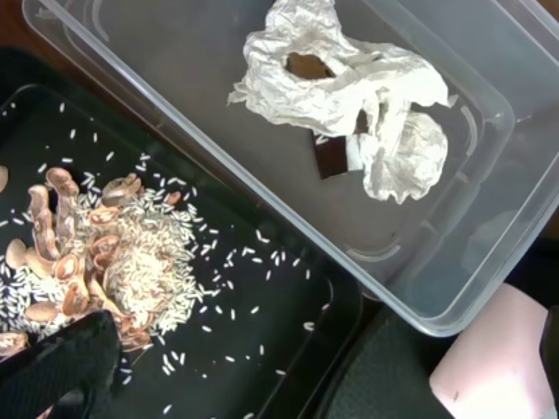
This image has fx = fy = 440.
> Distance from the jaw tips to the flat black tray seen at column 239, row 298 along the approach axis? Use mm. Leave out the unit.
156
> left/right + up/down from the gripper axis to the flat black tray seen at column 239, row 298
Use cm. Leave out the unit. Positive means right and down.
-6.3, 12.9
